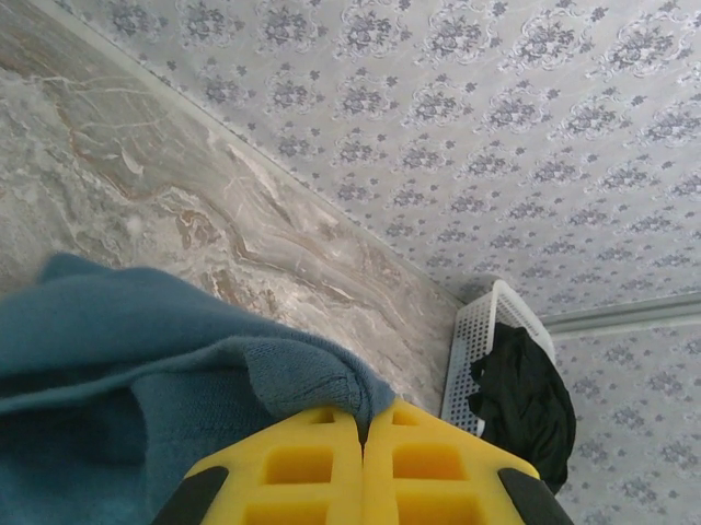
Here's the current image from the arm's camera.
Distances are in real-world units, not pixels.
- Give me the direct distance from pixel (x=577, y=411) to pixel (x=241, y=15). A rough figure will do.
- 34 inches
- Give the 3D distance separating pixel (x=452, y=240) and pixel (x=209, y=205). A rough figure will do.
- 16 inches
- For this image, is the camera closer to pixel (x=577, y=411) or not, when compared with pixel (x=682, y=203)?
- Nope
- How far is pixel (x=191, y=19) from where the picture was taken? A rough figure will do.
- 18 inches
